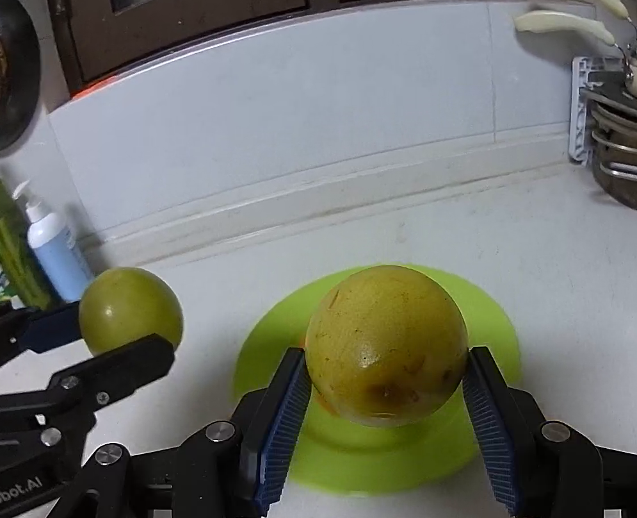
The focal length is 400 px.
Query: Could you estimate how far the surface at (x=258, y=239) is from the camera? Tell me briefly.
Result: About 511 mm from the camera.
Query: How far is the surface at (x=258, y=239) away from the surface at (x=456, y=55)? Tell me briefly.
Result: The distance is about 346 mm.
Query: Which lies at the greater depth: the surface at (x=384, y=310) or the surface at (x=230, y=442)? Tell me briefly.
Result: That would be the surface at (x=384, y=310).
Query: Find the distance between the surface at (x=419, y=237) and the camera. Tell me briefly.
Result: It's 433 mm away.
Query: distance the surface at (x=384, y=310) and the surface at (x=583, y=362)
Tell me briefly.
Result: roughly 244 mm
Query: Less than 620 mm between the lens and the surface at (x=456, y=55)?
Result: yes
